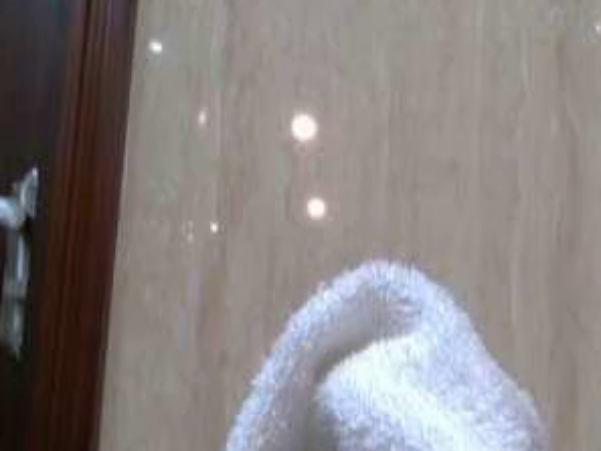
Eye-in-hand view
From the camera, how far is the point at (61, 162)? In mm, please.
646 mm
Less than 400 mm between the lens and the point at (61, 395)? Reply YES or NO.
NO
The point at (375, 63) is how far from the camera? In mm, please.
671 mm
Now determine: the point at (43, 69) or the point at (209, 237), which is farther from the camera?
The point at (43, 69)
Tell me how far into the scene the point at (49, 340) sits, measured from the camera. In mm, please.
608 mm
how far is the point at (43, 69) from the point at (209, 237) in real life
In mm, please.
278 mm
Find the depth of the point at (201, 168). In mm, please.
656 mm
